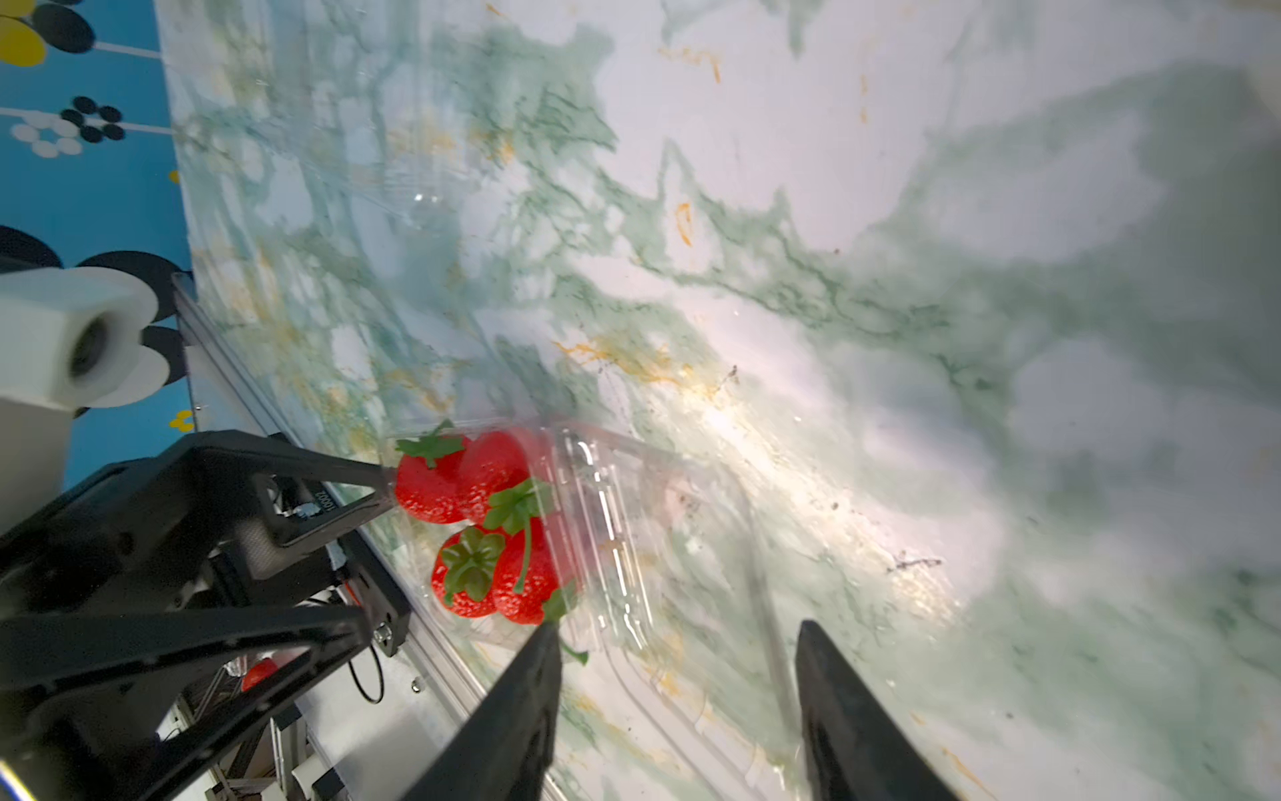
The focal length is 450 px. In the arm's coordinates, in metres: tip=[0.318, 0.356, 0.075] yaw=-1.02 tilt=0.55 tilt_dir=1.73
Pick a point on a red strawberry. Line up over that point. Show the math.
Red strawberry: at (496, 468)
Going straight down, the gripper lands at: (761, 513)
Gap right in the picture: about -0.103 m
Gap up in the picture: about -0.002 m
Picture right, in the arm's axes = (cos(yaw), sin(yaw)) = (cos(-1.02), sin(-1.02)) = (0.523, -0.852)
Picture up, in the arm's axes = (-sin(yaw), cos(yaw)) = (0.852, 0.523)
Move = gap right * picture right + gap up * picture up = -0.103 * (0.523, -0.852) + (-0.002) * (0.852, 0.523) = (-0.056, 0.087) m
Target = tip + move = (0.318, 0.356) + (-0.056, 0.087) = (0.262, 0.443) m
Length of the move = sqrt((-0.056)^2 + 0.087^2) = 0.103 m
Lined up before the move (within 0.02 m)? 0.103 >= 0.02, so no
